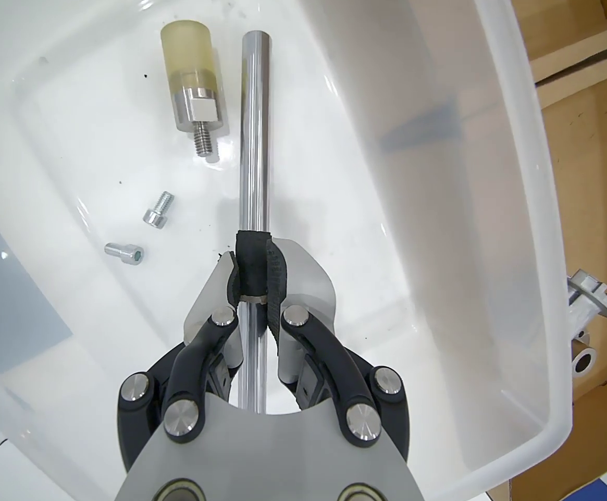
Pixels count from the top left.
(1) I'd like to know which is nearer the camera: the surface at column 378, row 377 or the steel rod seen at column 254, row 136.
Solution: The surface at column 378, row 377.
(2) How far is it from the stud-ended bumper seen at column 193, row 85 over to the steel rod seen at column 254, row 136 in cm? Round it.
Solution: About 4 centimetres.
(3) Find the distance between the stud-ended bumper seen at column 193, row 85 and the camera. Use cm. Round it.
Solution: About 12 centimetres.
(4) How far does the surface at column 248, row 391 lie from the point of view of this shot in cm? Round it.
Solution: About 13 centimetres.
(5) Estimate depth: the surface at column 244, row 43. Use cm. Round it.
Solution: About 13 centimetres.
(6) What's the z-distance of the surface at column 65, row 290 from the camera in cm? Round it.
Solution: About 15 centimetres.
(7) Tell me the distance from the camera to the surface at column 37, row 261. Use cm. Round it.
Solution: About 15 centimetres.
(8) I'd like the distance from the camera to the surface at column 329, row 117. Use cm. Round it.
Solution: About 15 centimetres.
